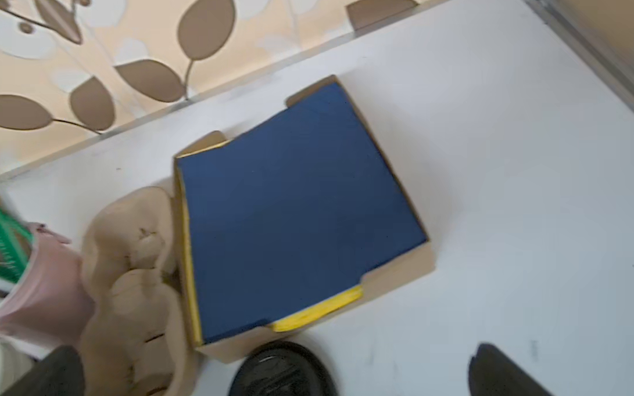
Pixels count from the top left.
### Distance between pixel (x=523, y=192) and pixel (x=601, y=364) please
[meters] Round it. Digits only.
0.13

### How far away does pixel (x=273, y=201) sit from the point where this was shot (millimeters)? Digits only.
380

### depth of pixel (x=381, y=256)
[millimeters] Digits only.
328

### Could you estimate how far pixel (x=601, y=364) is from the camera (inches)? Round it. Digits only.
12

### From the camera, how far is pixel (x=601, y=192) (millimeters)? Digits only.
358

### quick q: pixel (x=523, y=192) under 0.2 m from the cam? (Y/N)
N

